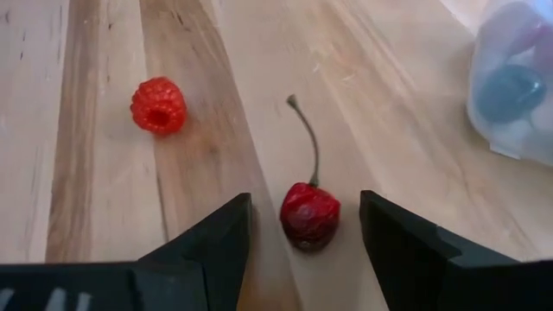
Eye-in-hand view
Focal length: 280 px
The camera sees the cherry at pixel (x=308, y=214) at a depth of 4 inches.
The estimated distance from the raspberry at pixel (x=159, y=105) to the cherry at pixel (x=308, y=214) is 3 inches.
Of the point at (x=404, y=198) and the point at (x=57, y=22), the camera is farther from the point at (x=57, y=22).
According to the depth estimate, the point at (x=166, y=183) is 5 inches from the camera.
